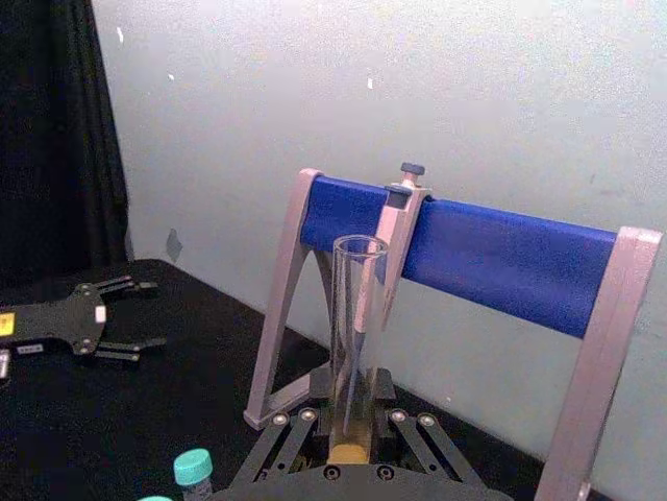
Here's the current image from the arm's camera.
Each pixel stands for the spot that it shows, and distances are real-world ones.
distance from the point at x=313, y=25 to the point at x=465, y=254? 358 mm.
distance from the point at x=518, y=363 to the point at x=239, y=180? 479 mm.
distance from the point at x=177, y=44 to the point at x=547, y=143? 609 mm.
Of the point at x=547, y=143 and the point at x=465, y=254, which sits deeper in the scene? The point at x=547, y=143.
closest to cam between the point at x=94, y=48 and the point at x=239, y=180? The point at x=239, y=180.
